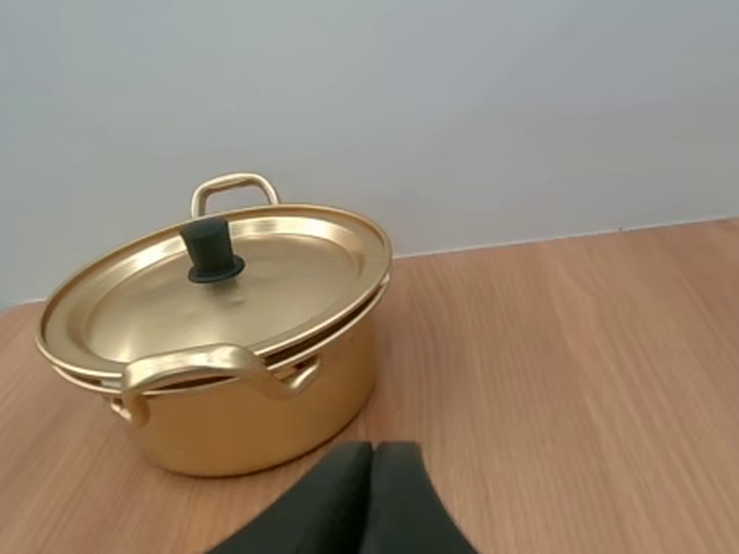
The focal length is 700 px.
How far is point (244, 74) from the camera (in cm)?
43.6
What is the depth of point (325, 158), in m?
0.467
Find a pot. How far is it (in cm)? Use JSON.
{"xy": [235, 406], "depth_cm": 29.4}
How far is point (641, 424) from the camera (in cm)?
32.5
